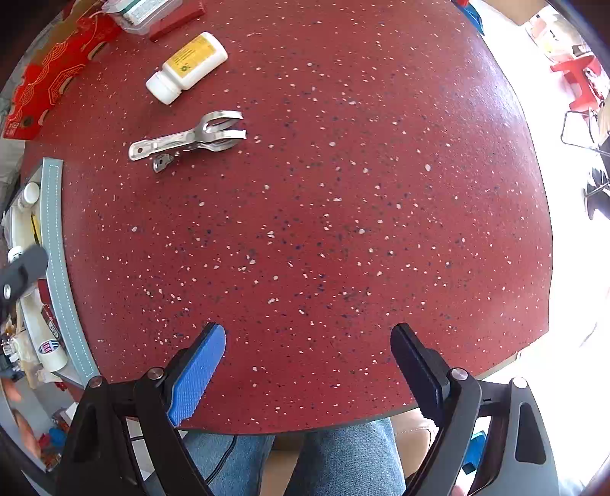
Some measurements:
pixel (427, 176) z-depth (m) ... 0.147
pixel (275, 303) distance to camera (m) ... 0.165
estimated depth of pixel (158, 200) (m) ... 0.157
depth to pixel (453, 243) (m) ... 0.153
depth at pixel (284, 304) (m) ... 0.165
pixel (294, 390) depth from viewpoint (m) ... 0.176
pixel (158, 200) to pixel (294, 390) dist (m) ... 0.192
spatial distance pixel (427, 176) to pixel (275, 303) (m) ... 0.144
